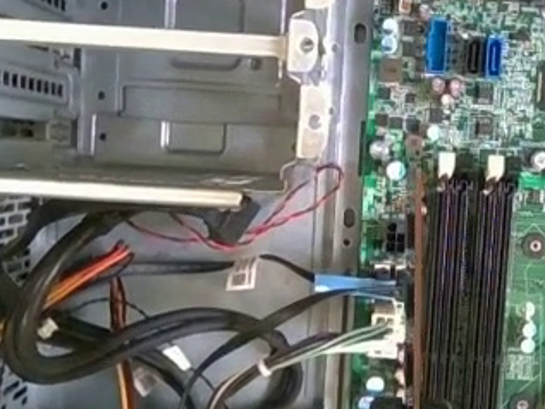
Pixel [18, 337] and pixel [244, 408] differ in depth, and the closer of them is pixel [18, 337].
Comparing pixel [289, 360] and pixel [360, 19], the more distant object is pixel [360, 19].
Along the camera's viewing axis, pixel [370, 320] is 30.6 cm out.
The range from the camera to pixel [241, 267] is 31.0 cm.
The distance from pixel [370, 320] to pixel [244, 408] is 7.7 cm.
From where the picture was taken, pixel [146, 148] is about 32.9 cm away.
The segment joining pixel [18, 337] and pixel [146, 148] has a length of 13.2 cm.
